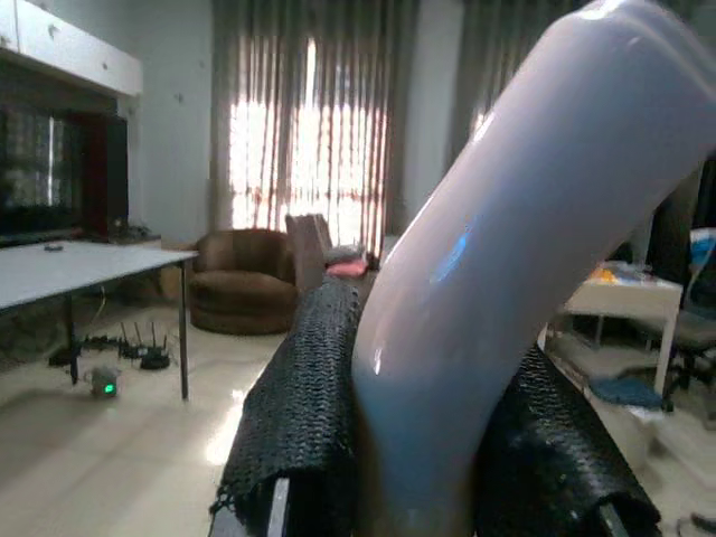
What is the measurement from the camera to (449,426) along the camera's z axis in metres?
0.06

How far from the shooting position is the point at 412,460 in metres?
0.06

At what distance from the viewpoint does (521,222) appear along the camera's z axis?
0.199ft

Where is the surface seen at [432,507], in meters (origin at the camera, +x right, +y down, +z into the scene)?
(0.011, 0.035, 0.065)

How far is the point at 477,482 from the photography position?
6.5 centimetres

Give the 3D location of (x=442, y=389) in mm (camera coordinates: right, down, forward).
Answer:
(11, 17, 60)

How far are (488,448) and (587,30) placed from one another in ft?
0.20

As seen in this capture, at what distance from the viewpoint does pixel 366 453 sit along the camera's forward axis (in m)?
0.06

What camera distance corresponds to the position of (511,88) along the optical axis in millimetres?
68

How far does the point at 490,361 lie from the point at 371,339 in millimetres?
16

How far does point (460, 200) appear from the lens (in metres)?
0.06

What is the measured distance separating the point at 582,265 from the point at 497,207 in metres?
0.02

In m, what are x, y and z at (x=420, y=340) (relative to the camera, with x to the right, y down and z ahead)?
(0.008, 0.011, 0.061)

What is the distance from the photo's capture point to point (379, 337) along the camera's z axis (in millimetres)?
64

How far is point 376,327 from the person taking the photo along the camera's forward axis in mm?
65

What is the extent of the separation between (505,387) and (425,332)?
1.4cm
